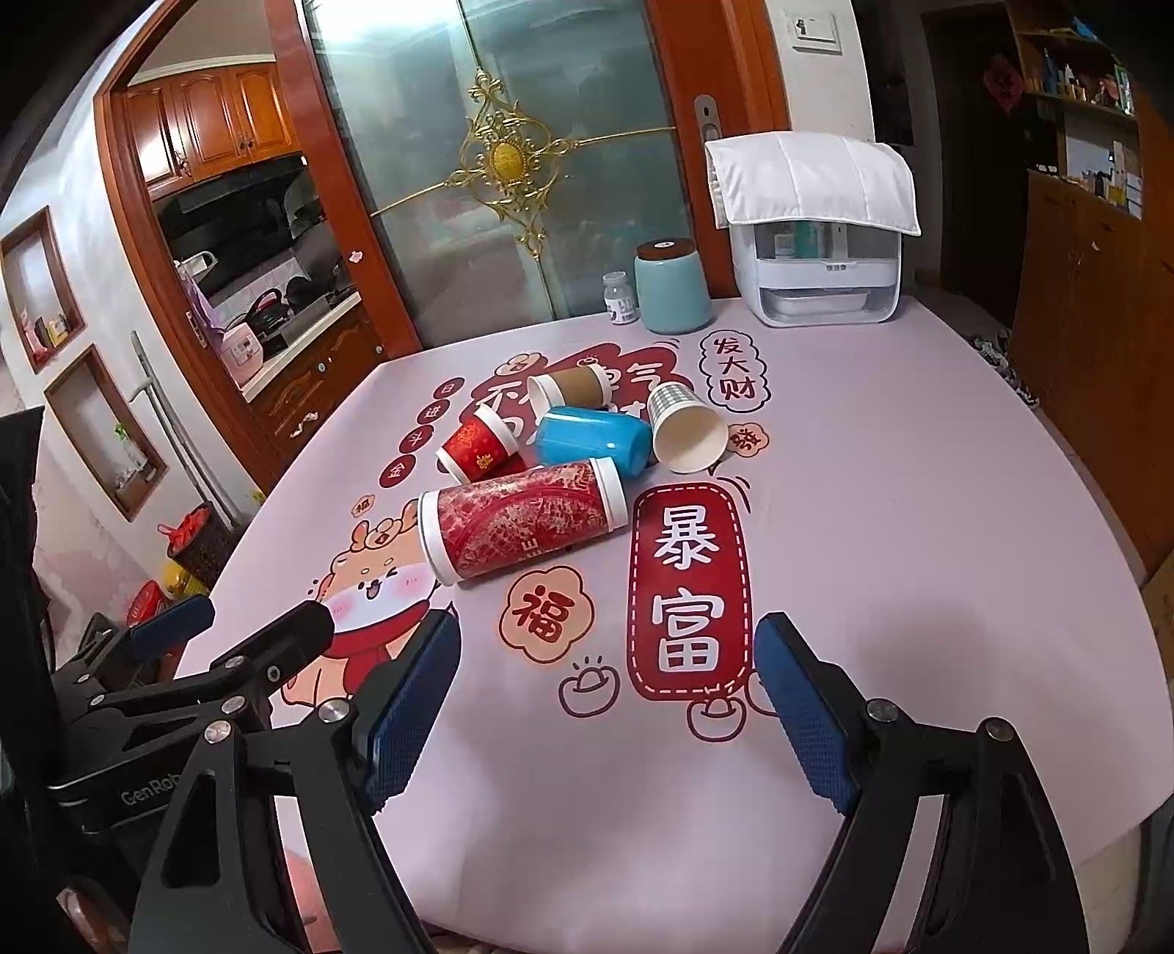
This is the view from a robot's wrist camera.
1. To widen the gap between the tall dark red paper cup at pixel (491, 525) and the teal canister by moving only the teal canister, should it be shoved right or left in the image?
right
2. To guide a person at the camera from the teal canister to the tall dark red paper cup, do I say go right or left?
left
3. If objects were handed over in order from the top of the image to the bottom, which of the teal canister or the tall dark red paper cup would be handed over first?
the teal canister
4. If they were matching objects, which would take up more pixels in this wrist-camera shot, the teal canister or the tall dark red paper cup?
the tall dark red paper cup
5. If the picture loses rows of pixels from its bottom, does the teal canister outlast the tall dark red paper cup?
yes
